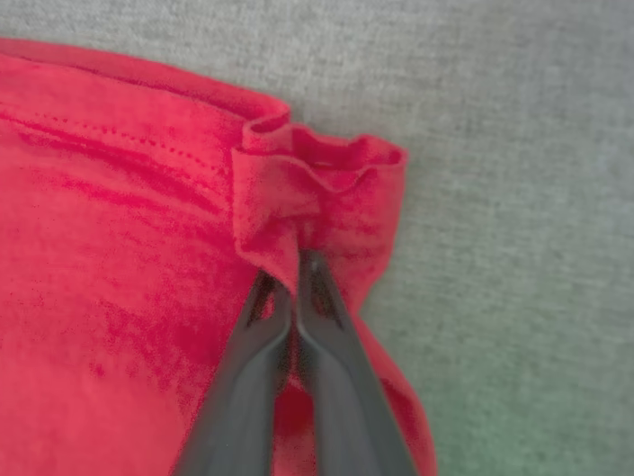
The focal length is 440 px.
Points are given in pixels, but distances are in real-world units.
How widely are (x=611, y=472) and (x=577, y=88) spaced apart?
85mm

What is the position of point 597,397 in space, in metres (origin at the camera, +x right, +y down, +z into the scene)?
(0.060, 0.034, 0.096)

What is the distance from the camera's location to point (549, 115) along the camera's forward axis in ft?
0.33

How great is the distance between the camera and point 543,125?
0.10 m

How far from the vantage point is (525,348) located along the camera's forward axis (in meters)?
0.10

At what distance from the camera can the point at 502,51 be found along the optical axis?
0.10 m

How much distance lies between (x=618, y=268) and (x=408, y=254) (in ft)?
0.14

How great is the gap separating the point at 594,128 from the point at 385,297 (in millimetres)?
59

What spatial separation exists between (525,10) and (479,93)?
2.1 centimetres

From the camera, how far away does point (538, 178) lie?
0.324 ft

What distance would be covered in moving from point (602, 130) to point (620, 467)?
0.07 m

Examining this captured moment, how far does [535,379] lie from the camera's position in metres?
0.10

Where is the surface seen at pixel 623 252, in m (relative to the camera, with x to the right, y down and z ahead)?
(0.064, 0.003, 0.095)

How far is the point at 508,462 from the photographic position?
96 millimetres

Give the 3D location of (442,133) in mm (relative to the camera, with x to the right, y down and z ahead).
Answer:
(29, -24, 104)

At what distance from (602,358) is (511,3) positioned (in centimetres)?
8.1

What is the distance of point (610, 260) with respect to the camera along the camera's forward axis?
95 millimetres

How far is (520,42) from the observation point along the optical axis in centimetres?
10.1
